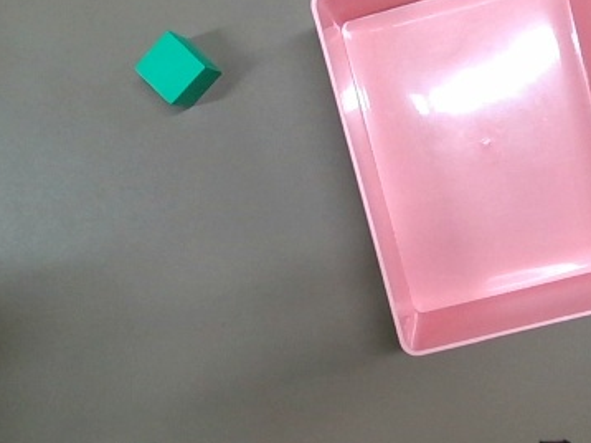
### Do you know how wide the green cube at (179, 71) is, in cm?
Maybe 6.0 centimetres.

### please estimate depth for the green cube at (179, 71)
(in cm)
Close to 58.7 centimetres.

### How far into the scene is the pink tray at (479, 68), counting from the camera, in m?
Roughly 0.620 metres from the viewpoint.

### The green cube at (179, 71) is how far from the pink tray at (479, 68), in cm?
~28.3 centimetres

